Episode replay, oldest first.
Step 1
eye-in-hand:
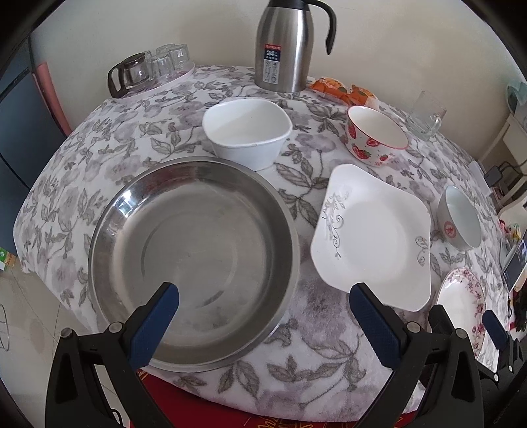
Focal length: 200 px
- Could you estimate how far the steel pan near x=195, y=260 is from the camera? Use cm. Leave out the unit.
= 21.1
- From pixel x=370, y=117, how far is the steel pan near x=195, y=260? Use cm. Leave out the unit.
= 36.8
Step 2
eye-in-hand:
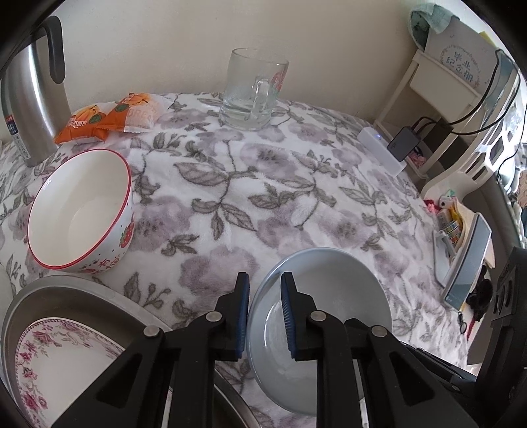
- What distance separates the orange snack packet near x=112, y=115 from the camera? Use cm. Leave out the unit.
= 18.9
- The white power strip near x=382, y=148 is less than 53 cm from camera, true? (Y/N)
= Y
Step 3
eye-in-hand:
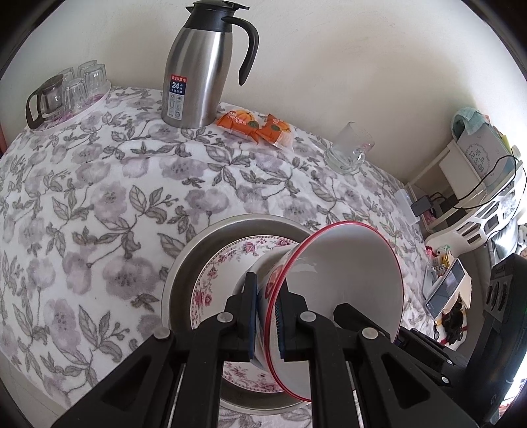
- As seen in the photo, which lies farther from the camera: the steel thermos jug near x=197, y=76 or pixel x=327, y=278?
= steel thermos jug near x=197, y=76
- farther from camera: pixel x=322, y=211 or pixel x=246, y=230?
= pixel x=322, y=211
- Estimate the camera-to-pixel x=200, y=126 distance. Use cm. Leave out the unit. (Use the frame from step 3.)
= 37.6
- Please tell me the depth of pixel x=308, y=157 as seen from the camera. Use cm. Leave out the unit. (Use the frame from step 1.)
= 29.0
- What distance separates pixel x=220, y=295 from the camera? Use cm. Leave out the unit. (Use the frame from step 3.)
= 21.4
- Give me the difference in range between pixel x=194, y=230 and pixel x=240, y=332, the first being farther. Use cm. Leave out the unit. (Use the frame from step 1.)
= 5.5
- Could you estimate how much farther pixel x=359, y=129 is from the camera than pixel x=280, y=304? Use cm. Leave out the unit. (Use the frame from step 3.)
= 31.7
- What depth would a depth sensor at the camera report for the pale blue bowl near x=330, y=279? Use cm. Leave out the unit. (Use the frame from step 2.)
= 14.9
